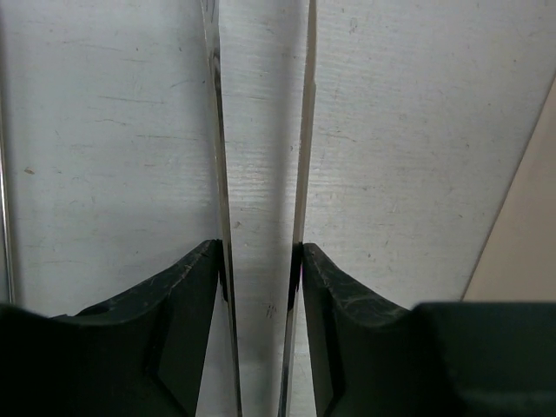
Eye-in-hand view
Range to the long tweezers near x=304, y=156?
Options: 7 inches | 5 inches
Answer:
7 inches
From where this photo was taken, how far away is the spot at x=204, y=69?
Options: 6 inches | 4 inches
Answer:
6 inches
Estimate how far the spot at x=306, y=148 lies from the spot at x=139, y=221 in the physical scene. No need to be exact.
Answer:
3 inches
